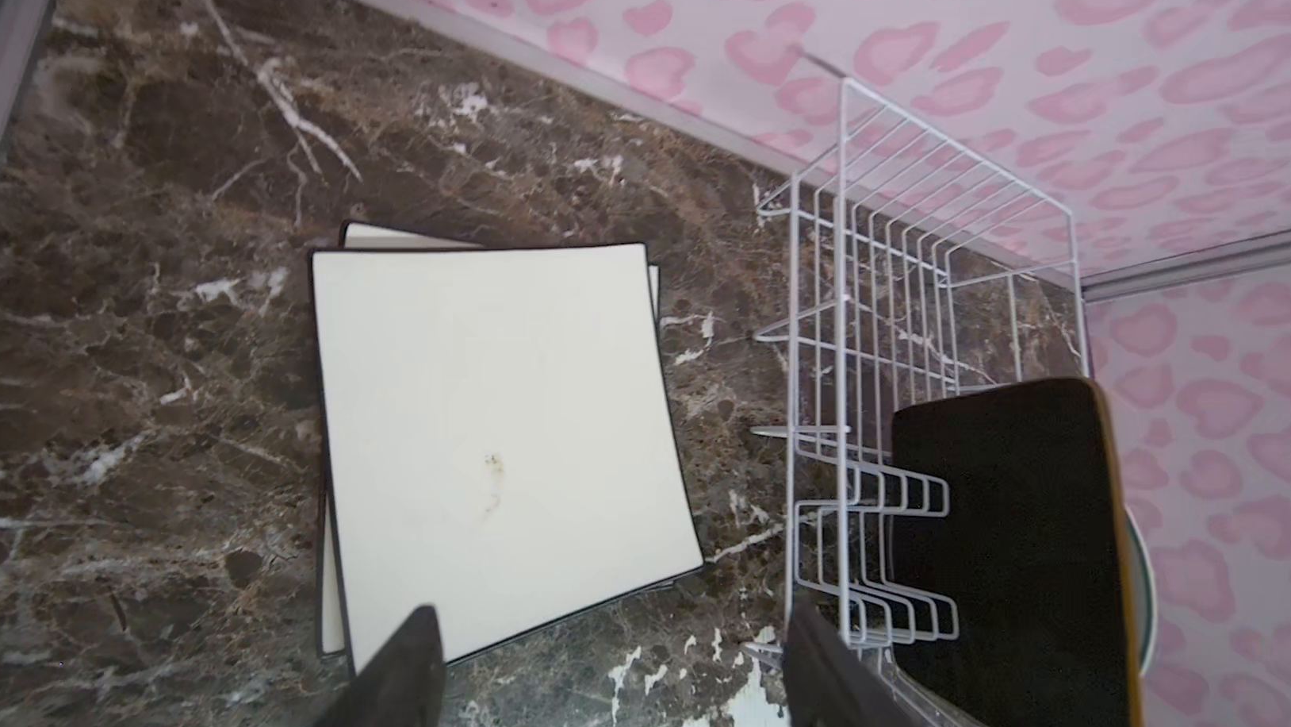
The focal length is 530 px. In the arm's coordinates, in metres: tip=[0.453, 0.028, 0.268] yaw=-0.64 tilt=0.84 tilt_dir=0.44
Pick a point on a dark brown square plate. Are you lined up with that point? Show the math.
Dark brown square plate: at (1013, 555)
Going straight down, the gripper lands at: (408, 530)
Error right in the picture ≈ 0.344 m
Error up in the picture ≈ -0.020 m
Picture right, in the arm's axes = (cos(yaw), sin(yaw)) = (cos(-0.64), sin(-0.64)) = (0.802, -0.597)
Picture up, in the arm's axes = (-sin(yaw), cos(yaw)) = (0.597, 0.802)
Move = error right × picture right + error up × picture up = 0.344 × (0.802, -0.597) + (-0.020) × (0.597, 0.802) = (0.264, -0.221) m
New position = tip + move = (0.453, 0.028) + (0.264, -0.221) = (0.717, -0.193) m
Distance to move = √(0.264² + (-0.221)²) = 0.344 m
Lined up (within 0.02 m)? 0.344 ≥ 0.02, so no
